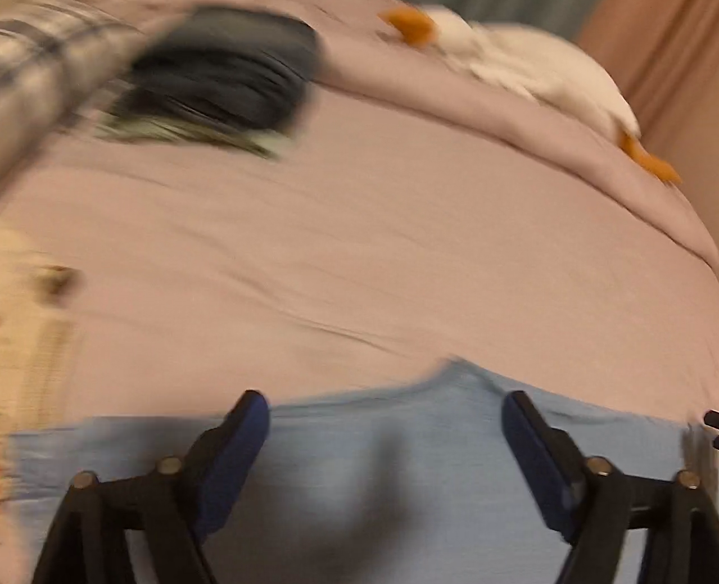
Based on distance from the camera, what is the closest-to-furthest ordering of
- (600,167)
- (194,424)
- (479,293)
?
(194,424) < (479,293) < (600,167)

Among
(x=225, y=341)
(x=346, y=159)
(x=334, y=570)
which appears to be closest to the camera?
(x=334, y=570)

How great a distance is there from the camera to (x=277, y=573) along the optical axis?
5.06 inches

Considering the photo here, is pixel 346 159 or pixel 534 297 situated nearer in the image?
pixel 534 297

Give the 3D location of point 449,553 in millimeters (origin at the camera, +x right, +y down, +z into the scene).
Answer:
(48, 151, 152)

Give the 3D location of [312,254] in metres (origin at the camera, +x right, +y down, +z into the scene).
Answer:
(-0.037, -0.029, 0.270)

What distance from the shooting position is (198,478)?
0.215 feet

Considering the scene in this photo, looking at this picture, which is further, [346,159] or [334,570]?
[346,159]

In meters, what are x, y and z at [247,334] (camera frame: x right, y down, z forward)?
(-0.073, 0.027, 0.215)

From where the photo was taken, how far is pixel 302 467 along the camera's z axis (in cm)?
16.6

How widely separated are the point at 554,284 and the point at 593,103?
62.1cm

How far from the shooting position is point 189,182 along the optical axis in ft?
0.94

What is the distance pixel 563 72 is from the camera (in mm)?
571

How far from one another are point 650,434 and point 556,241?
0.873 feet

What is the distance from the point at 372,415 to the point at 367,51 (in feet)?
1.72

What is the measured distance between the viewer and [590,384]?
0.26 meters

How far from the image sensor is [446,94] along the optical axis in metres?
0.48

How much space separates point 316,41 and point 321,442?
469 mm

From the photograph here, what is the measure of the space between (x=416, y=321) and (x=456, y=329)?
0.110ft

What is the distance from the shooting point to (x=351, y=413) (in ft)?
0.62

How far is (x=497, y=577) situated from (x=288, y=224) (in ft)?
1.00

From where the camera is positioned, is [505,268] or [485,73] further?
[485,73]

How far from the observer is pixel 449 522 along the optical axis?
164 millimetres
